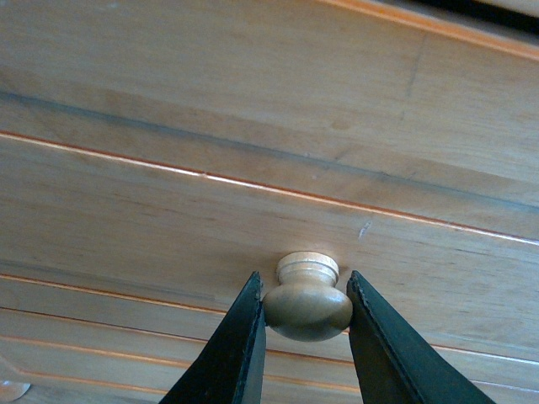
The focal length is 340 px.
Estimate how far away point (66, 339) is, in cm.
17.0
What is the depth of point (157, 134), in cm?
7.0
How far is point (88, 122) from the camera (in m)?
0.07
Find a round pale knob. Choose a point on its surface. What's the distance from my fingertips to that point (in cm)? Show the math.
Where the fingertips would meet: pixel (296, 281), depth ≈ 10.0 cm
Round pale knob: pixel (306, 309), depth ≈ 8.6 cm
Ahead = object depth - fingertip depth = 8.6 - 10.0 = -1.4 cm
Right of the fingertips ≈ 0.1 cm
Down from the fingertips ≈ 0.4 cm
Total distance = √(ahead² + right² + down²) = √((-1.4)² + 0.1² + 0.4²) = 1.5 cm
